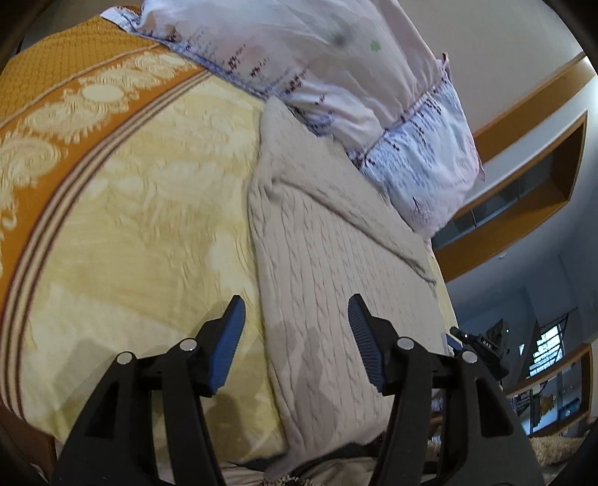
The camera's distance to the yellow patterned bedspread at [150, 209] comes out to 11 cm.
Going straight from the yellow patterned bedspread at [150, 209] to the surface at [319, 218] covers 16 cm.
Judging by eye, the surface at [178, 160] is 14 cm from the camera.
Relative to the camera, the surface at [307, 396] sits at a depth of 12 cm.
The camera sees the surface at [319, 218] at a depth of 23 cm.
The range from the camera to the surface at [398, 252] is 37 cm.
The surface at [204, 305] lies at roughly 11 cm from the camera.
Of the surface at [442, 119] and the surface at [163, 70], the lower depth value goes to the surface at [163, 70].
